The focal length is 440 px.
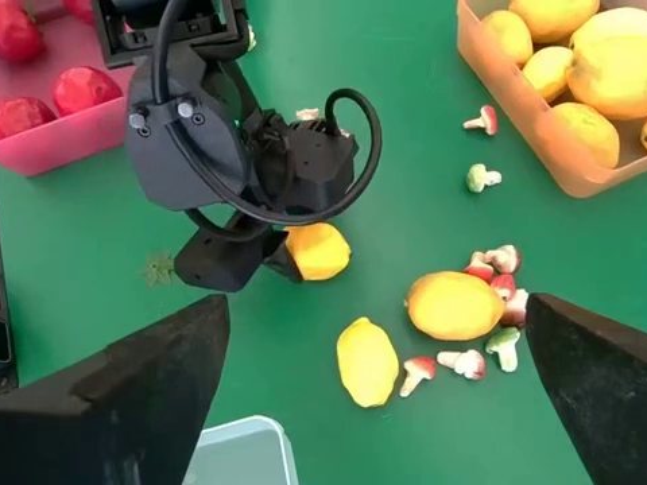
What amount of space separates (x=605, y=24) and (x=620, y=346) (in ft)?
1.58

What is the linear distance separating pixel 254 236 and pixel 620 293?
0.33 meters

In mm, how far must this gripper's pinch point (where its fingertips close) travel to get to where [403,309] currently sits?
299

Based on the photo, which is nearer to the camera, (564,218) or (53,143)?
(564,218)

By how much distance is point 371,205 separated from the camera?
44.5cm

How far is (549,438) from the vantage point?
34.6 cm

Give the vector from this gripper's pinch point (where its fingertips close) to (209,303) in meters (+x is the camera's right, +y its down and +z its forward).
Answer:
(-0.040, -0.004, -0.008)

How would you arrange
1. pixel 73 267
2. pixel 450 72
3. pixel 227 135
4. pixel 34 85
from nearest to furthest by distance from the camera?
pixel 227 135 → pixel 73 267 → pixel 450 72 → pixel 34 85

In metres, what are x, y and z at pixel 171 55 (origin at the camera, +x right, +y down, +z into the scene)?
(-0.078, -0.097, 0.230)

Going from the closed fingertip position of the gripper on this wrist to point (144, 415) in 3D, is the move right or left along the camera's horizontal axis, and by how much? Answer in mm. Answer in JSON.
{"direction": "left", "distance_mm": 43}

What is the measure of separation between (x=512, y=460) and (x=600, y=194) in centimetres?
26.5

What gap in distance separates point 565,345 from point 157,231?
43.4 cm

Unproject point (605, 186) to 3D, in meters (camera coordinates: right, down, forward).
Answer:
(0.267, -0.053, 0.405)

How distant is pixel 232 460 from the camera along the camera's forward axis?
1.198 ft

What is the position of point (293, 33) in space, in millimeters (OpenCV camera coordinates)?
(-38, -263, 551)

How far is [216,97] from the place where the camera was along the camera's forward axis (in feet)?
0.75

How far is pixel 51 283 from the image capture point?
45.1 cm

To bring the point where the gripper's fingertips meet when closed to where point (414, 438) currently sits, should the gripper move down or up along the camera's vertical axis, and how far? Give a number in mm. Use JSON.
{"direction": "down", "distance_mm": 142}

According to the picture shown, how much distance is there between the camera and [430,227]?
16.86 inches

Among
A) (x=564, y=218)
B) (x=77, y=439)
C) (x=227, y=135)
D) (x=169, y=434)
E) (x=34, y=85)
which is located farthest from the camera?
(x=34, y=85)

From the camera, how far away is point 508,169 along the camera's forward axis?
0.44m

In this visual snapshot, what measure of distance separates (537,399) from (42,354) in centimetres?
44.7

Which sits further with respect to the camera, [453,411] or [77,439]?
[453,411]

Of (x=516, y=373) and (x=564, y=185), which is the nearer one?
(x=516, y=373)

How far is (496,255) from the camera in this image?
395mm

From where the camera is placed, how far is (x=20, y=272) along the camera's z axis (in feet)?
1.51

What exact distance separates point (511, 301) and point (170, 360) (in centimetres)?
36.1
